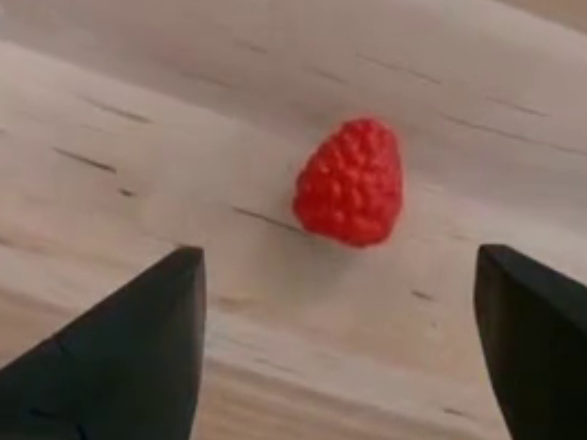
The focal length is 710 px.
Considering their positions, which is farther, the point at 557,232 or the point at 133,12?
the point at 557,232

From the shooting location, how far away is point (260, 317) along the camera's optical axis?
17.7 centimetres

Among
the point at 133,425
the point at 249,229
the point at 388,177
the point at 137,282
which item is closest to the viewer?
the point at 133,425

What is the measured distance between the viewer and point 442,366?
0.603ft

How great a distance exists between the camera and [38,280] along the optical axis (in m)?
0.172

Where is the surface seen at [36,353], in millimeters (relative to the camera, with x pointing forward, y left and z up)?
(73, 26, -13)

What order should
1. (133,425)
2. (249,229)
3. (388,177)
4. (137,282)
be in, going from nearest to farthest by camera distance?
(133,425), (137,282), (388,177), (249,229)

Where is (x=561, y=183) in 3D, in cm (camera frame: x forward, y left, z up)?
(17.2, -6.5, 0.9)

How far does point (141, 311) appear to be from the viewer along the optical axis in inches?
3.24

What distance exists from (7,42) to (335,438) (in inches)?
4.93

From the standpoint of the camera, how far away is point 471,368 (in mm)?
184

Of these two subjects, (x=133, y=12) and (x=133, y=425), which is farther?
(x=133, y=12)

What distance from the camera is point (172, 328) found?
0.084 metres

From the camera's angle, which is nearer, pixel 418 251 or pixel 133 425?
pixel 133 425

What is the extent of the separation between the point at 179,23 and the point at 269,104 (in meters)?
0.027

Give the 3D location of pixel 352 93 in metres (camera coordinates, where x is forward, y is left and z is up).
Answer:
(0.164, -0.014, 0.029)

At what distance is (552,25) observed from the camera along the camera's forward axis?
0.162 meters

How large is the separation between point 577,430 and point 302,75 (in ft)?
0.340

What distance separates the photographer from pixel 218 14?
0.157 metres

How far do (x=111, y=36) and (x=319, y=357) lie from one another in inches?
3.63

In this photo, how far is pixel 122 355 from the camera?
72mm

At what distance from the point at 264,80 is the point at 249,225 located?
0.035m

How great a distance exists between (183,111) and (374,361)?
0.078 m
